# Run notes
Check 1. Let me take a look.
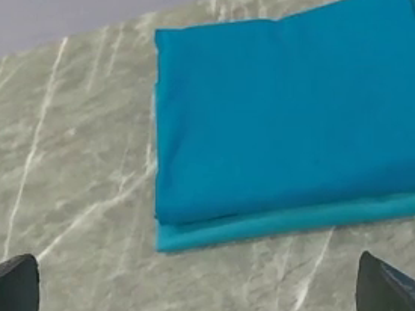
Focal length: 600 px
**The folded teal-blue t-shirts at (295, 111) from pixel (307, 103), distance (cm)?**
1.2

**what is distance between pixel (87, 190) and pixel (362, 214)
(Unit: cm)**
23.5

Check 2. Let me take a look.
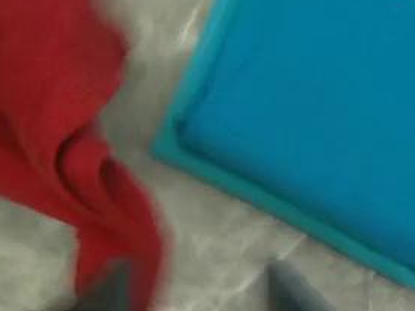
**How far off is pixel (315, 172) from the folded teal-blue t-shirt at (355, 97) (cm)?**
6.7

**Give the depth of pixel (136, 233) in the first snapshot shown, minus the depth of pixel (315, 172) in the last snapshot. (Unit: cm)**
7.9

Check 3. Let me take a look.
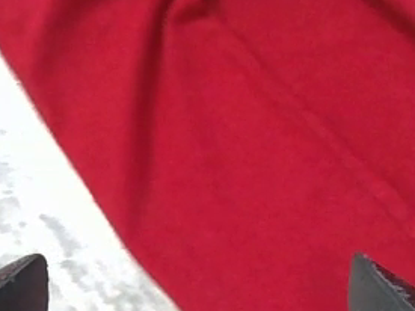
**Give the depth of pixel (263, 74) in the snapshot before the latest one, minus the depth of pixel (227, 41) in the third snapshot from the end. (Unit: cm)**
-13.6

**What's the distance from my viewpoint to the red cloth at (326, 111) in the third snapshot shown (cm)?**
28.6

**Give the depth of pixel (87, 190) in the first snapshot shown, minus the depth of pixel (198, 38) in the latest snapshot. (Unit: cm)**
21.8

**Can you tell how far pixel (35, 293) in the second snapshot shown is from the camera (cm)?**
36.6

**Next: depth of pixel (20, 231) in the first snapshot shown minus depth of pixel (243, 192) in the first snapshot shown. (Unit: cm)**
7.3

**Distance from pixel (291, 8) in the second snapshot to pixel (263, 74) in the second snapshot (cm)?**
5.7

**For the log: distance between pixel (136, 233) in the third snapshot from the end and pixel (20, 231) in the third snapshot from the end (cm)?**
10.6

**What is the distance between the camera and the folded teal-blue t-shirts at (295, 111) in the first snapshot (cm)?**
46.9

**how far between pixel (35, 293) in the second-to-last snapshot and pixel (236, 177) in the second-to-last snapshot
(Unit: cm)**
15.1

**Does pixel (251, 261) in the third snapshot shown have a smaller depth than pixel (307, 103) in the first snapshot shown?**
Yes.

